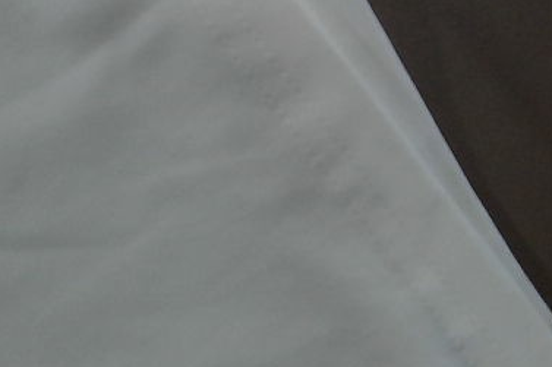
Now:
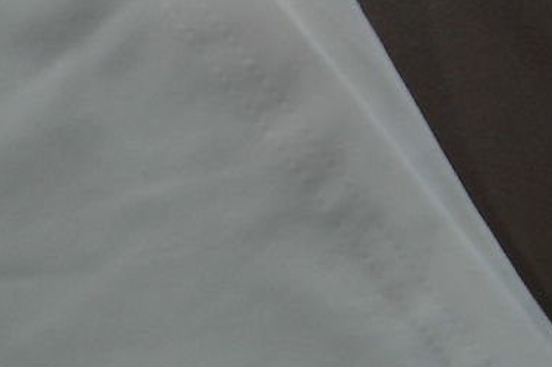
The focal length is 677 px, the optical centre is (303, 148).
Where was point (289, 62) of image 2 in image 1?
[305, 55]
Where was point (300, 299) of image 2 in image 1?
[314, 270]
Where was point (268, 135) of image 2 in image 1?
[286, 121]
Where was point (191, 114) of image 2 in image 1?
[215, 102]
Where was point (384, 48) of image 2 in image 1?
[392, 44]
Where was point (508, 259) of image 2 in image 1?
[504, 237]
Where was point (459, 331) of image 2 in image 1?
[457, 301]
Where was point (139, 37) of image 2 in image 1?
[169, 31]
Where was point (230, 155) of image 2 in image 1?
[251, 140]
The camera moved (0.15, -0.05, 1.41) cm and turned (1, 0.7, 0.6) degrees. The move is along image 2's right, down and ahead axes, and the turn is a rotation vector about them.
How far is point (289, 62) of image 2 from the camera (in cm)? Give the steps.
In image 1: (305, 55)
Lens distortion: small
Corrected for the turn = (305, 55) rotated by (-1, -0.7, -0.6) degrees = (296, 67)
Disparity in x = 296 − 289 = 7 px, too small to triangulate
Depth ≈ 14.5 cm
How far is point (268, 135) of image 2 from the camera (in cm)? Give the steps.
In image 1: (286, 121)
Lens distortion: small
Corrected for the turn = (286, 121) rotated by (-1, -0.7, -0.6) degrees = (278, 133)
Disparity in x = 278 − 268 = 10 px
Pixels from centre = 278 − 303 = -25 px
Depth = (focal length × move right − pixels from centre × move ahead) / disparity = (677 × 0.15 − (-25) × 1.41) / 10 = (101.55 − (-35.25)) / 10 = 136.8 / 10 = 13.7 cm
